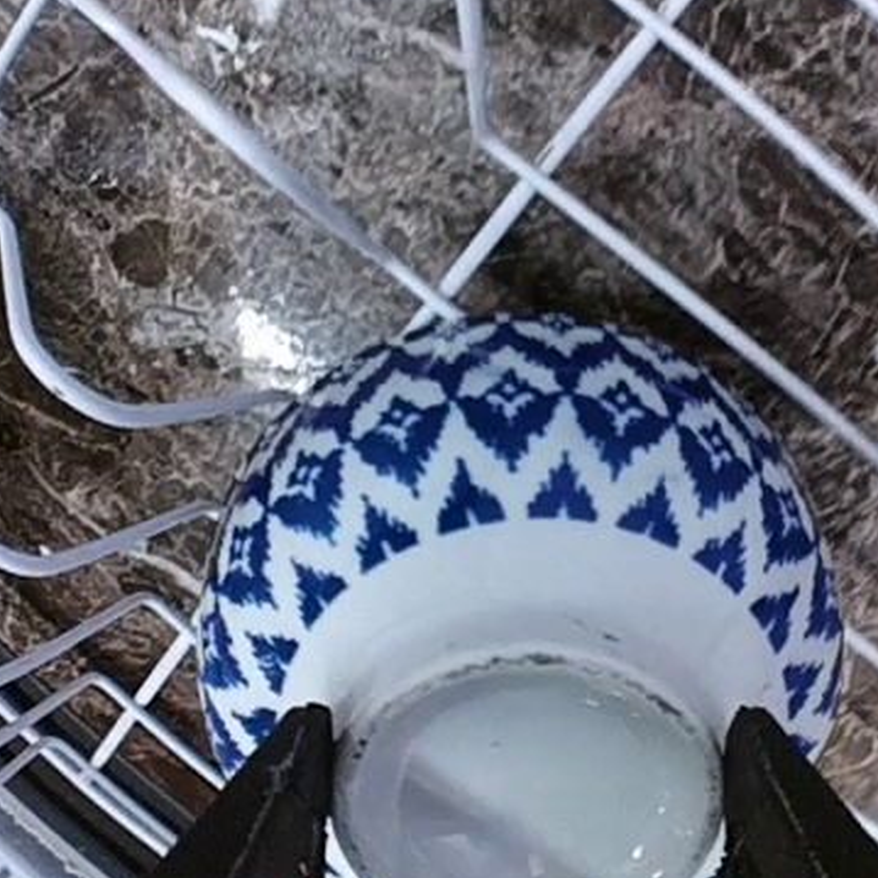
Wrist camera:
Operator: Is the bowl located at (517, 544) positioned less than 40 millimetres from the arm's fingertips? Return a boolean.
Robot: True
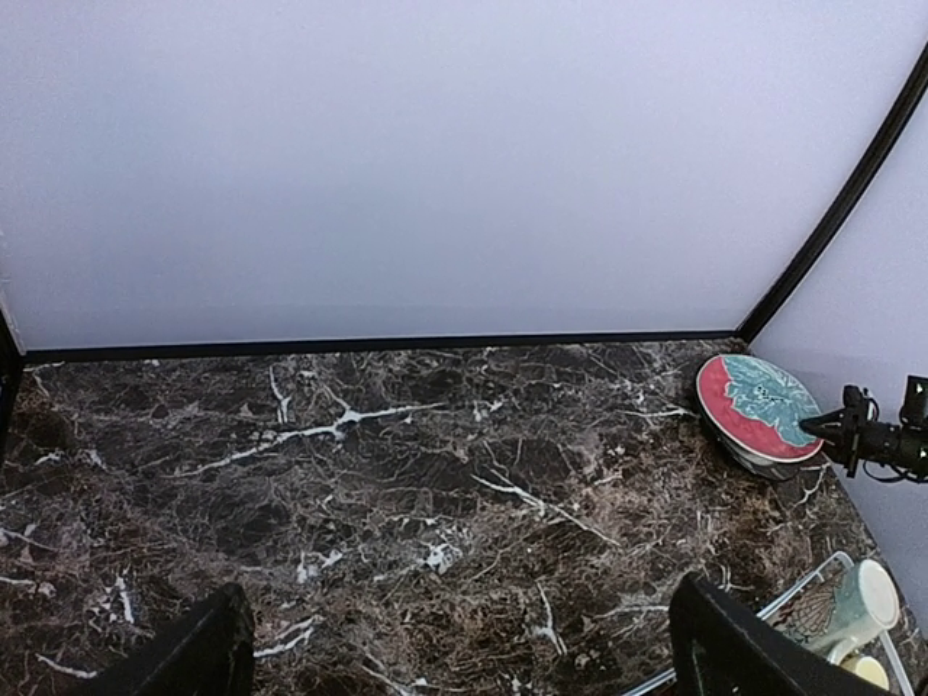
Operator: Is the cream mug located at (835, 616) positioned less than 1000 millimetres from the arm's fingertips? Return a boolean.
Robot: True
